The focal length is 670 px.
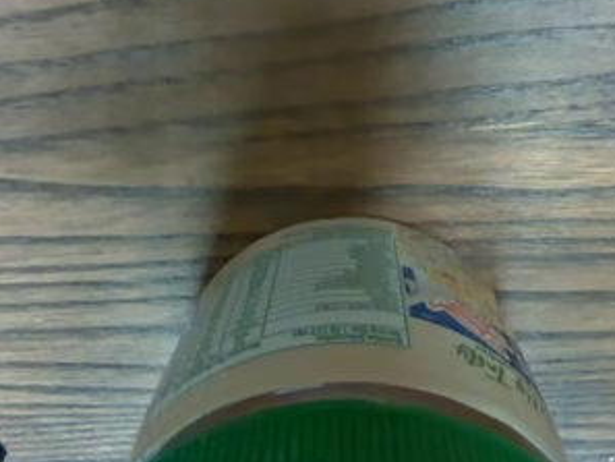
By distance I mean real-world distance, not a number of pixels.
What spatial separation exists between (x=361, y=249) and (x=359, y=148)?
2.4cm

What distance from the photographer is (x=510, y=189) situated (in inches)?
5.10

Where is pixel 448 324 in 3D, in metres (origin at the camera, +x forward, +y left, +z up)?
(0.095, -0.020, -0.013)

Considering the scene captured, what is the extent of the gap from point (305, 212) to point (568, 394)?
0.236ft

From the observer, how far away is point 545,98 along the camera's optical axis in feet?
0.402

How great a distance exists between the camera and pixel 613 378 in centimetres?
14.4

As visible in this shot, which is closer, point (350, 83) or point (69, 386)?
point (350, 83)

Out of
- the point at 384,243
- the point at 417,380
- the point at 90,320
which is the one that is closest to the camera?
the point at 417,380

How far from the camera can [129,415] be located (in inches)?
6.06

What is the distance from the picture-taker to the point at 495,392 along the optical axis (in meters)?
0.085

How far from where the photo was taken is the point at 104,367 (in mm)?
150

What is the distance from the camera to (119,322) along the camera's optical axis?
0.476 ft

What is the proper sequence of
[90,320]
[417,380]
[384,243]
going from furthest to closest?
[90,320]
[384,243]
[417,380]

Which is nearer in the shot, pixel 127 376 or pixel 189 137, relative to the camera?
pixel 189 137

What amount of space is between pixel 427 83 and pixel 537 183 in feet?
0.097

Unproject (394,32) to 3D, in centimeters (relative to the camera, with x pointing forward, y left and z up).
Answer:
(12.0, -1.6, 3.6)

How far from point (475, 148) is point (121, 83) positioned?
2.65 inches

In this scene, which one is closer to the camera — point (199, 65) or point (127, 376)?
point (199, 65)

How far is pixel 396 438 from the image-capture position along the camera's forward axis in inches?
2.85

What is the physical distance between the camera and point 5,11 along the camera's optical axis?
0.123m

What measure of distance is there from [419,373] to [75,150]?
0.272 feet

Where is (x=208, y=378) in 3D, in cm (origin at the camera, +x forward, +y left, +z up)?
(9.0, 1.3, -1.9)

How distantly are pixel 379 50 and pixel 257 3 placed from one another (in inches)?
0.92
